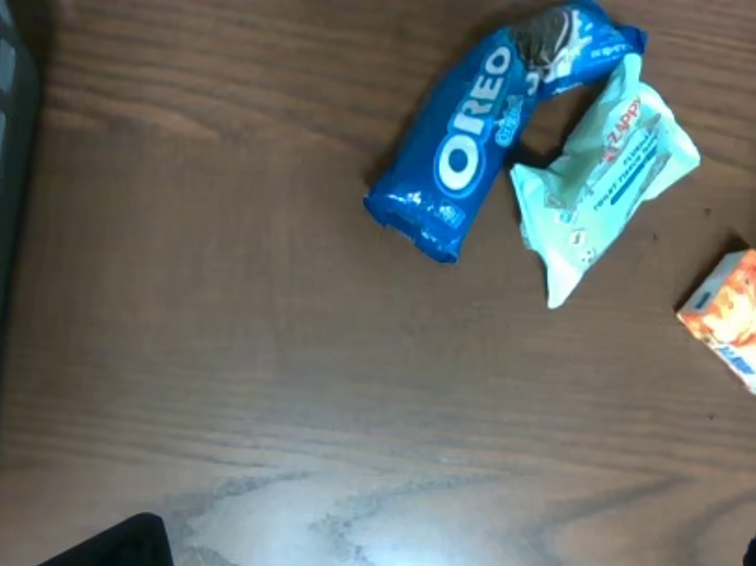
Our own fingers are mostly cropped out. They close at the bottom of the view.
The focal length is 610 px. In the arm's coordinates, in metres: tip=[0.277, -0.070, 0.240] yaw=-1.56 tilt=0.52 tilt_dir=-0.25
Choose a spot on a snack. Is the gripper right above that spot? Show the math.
Snack: pixel (630, 151)
Going straight down, the gripper lands at: (386, 412)
Gap right in the image ≈ 0.124 m
Gap up in the image ≈ 0.142 m
Image right, in the arm's axes = (cos(yaw), sin(yaw)) = (cos(-1.56), sin(-1.56)) = (0.011, -1.000)
Image up, in the arm's axes = (-sin(yaw), cos(yaw)) = (1.000, 0.011)
Move = gap right × image right + gap up × image up = 0.124 × (0.011, -1.000) + 0.142 × (1.000, 0.011) = (0.143, -0.122) m
New position = tip + move = (0.277, -0.070) + (0.143, -0.122) = (0.420, -0.192) m
Distance to move = √(0.143² + (-0.122)²) = 0.188 m
Lined up (within 0.02 m)? 0.188 ≥ 0.02, so no
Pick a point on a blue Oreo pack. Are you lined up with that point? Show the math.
Blue Oreo pack: pixel (555, 53)
Going straight down, the gripper lands at: (386, 412)
Gap right in the image ≈ 0.083 m
Gap up in the image ≈ 0.193 m
Image right, in the arm's axes = (cos(yaw), sin(yaw)) = (cos(-1.56), sin(-1.56)) = (0.011, -1.000)
Image up, in the arm's axes = (-sin(yaw), cos(yaw)) = (1.000, 0.011)
Move = gap right × image right + gap up × image up = 0.083 × (0.011, -1.000) + 0.193 × (1.000, 0.011) = (0.194, -0.081) m
New position = tip + move = (0.277, -0.070) + (0.194, -0.081) = (0.471, -0.151) m
Distance to move = √(0.194² + (-0.081)²) = 0.210 m
Lined up (within 0.02 m)? 0.210 ≥ 0.02, so no
